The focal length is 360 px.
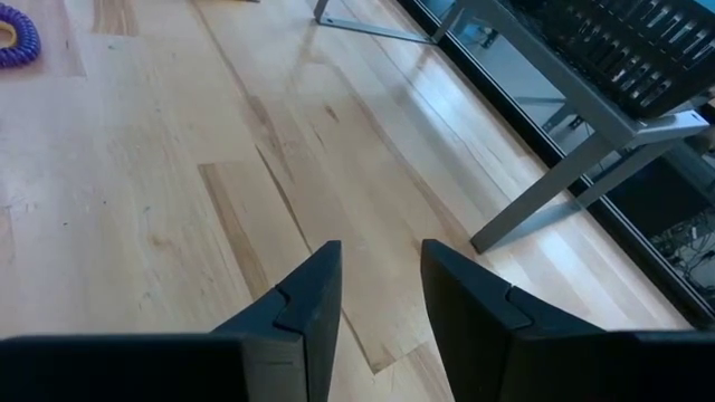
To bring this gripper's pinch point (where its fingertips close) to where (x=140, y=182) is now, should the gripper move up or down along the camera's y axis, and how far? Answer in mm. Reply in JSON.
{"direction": "up", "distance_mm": 28}

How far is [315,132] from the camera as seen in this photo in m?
0.30

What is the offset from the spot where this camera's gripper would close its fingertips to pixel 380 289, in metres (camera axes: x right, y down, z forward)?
(0.005, 0.039, 0.122)

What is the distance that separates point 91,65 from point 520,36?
0.28m

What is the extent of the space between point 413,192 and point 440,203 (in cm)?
2.6

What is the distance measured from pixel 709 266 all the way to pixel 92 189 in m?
3.68

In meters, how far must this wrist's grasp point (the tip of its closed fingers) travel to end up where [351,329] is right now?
0.11

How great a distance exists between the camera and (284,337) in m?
0.05

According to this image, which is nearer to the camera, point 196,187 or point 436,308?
point 436,308

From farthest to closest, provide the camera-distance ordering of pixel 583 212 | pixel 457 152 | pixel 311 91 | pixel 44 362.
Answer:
pixel 583 212, pixel 457 152, pixel 311 91, pixel 44 362

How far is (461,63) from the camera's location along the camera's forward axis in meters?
0.52

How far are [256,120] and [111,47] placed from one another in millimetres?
110

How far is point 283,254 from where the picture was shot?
0.21 m

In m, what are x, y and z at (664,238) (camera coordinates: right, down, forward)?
(2.076, 0.262, 2.418)

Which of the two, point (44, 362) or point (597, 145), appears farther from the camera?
point (597, 145)

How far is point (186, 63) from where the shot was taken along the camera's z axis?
278 mm

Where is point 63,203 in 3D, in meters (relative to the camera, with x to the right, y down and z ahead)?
(-0.144, 0.002, 0.177)

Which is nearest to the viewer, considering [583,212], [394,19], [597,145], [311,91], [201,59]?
[597,145]

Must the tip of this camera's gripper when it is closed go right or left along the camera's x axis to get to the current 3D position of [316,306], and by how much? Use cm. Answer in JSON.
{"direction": "left", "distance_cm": 1.8}

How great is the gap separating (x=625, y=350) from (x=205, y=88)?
0.29 m

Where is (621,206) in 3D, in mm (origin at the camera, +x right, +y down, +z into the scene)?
(1847, 46, 2498)

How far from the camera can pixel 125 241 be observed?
180 mm

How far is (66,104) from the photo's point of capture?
0.21 metres

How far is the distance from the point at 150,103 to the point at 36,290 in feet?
0.44

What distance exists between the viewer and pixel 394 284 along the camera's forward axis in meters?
0.24

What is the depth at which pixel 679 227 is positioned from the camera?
90.96 inches

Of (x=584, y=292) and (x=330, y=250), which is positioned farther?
(x=584, y=292)
